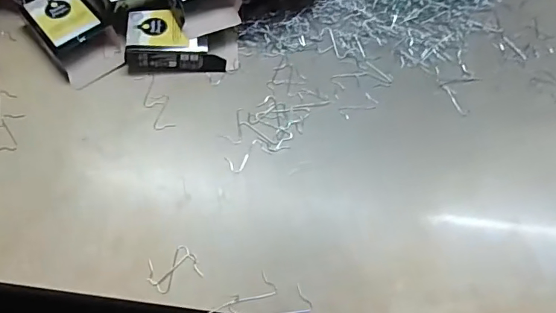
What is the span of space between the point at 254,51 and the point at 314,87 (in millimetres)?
64

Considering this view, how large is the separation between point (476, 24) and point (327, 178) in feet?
0.756

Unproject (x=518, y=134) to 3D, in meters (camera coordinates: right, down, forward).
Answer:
(0.197, -0.019, 0.421)

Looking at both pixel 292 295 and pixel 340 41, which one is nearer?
pixel 292 295

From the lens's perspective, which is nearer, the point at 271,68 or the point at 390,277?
the point at 390,277

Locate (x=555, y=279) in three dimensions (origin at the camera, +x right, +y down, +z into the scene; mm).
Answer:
(191, 85, 364)

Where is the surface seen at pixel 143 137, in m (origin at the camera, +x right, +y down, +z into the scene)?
(-0.110, -0.016, 0.374)

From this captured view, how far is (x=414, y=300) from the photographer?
13.43 inches

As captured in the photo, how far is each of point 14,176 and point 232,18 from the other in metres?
0.228

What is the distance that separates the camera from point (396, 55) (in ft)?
1.463

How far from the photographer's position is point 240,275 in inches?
13.05

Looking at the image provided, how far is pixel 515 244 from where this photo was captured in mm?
371

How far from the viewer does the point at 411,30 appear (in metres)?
0.459

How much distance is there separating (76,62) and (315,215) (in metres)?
0.240

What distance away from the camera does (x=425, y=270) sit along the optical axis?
35.2cm

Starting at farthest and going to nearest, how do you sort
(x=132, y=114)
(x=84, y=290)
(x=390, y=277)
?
(x=132, y=114) → (x=390, y=277) → (x=84, y=290)

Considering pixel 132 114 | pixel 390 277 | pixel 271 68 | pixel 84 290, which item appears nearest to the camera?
pixel 84 290

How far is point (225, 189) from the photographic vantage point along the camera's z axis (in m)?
0.362

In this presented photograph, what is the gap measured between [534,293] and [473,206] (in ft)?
0.223

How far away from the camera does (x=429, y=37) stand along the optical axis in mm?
457

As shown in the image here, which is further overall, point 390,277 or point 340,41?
point 340,41

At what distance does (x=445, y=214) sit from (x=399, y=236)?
42mm

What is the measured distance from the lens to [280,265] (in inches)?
13.41
